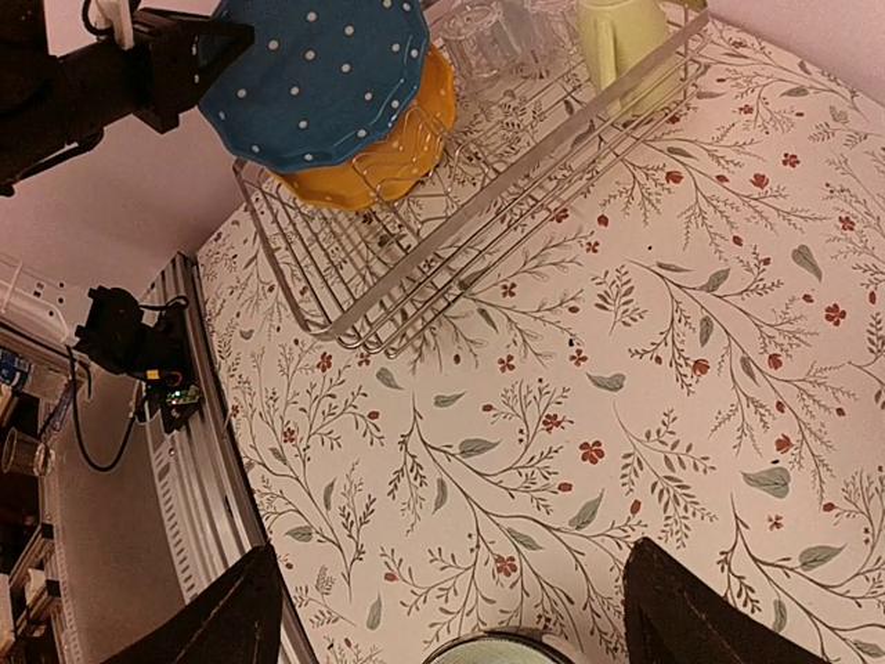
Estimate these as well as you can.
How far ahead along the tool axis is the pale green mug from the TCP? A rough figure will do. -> 291 millimetres.
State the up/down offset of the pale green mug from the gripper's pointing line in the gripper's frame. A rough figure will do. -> 167 millimetres up.
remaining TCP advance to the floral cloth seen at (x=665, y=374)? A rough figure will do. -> 189 millimetres.
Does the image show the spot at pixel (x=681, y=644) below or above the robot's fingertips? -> Below.
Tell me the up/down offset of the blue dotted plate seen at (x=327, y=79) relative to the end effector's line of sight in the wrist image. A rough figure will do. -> 127 millimetres up.
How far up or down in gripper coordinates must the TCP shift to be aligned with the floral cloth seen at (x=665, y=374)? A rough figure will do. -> 65 millimetres down.
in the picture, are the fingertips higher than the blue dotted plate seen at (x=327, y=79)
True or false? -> False.
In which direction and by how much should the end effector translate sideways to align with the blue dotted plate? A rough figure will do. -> 97 millimetres to the left.
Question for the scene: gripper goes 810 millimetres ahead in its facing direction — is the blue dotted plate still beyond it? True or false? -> False.
